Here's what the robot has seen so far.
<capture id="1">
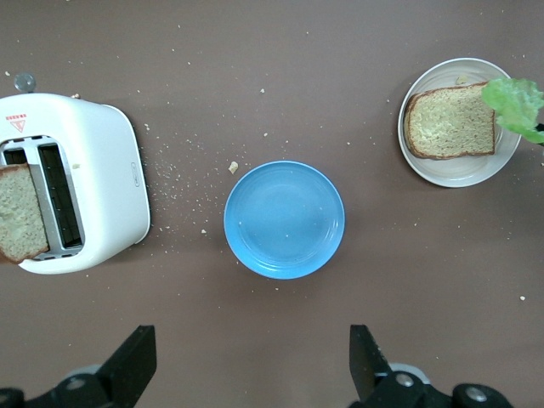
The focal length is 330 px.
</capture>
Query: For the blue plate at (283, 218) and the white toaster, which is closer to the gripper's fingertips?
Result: The white toaster
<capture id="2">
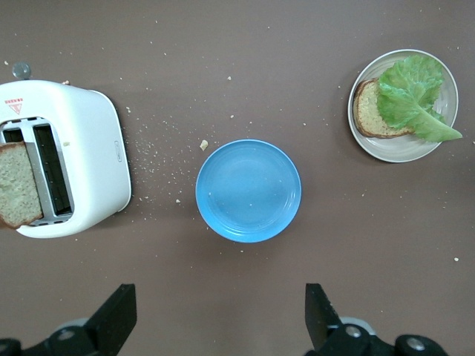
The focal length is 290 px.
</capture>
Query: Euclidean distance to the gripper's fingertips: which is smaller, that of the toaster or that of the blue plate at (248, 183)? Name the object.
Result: The toaster
